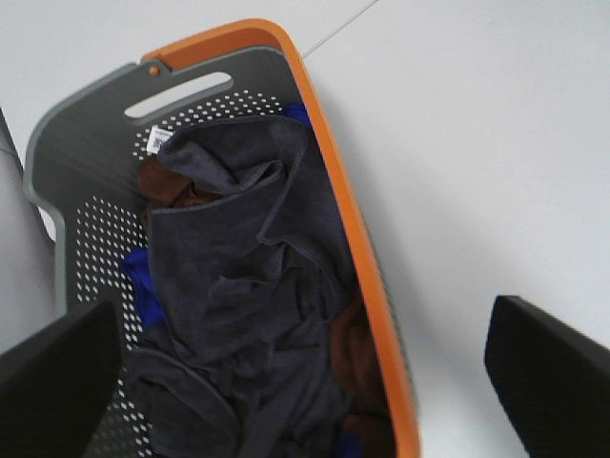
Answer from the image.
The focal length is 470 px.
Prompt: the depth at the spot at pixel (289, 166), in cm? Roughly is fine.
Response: about 45 centimetres

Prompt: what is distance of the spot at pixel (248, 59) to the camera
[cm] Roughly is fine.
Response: about 42 centimetres

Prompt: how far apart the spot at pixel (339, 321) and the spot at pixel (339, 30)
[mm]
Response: about 382 millimetres

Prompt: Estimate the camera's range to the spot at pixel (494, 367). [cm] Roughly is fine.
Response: about 12 centimetres

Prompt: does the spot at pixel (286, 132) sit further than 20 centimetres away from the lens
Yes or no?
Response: yes

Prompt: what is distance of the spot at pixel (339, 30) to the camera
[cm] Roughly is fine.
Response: about 60 centimetres

